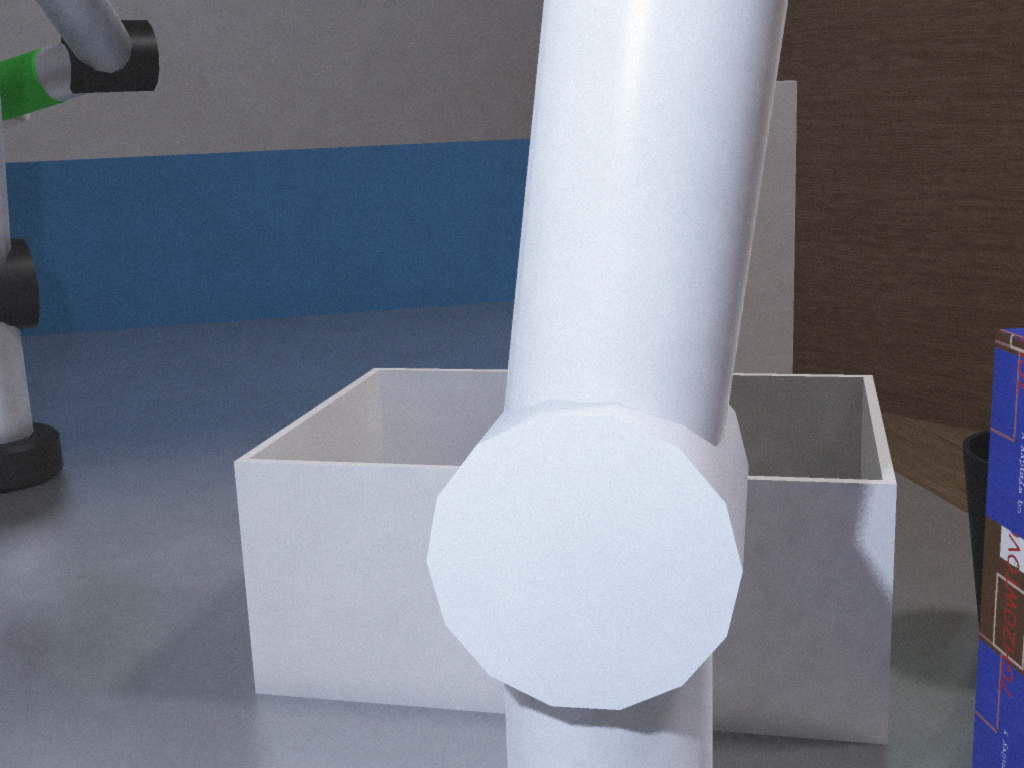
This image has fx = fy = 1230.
Question: Guess how far point 955,489 is from the lens. Give it in inches.
Answer: 134 inches

Question: what is distance between point 58,464 and point 955,489
Give it in inches.
Answer: 115 inches

Question: Estimate the distance that separates point 294,560 and point 37,459. Give it in inches.
Answer: 18 inches

Question: camera to point 557,261 longer than camera to point 37,459?
Answer: no

Question: Is point 33,18 nearer to the camera than point 294,560, or the other way round?
Answer: point 294,560

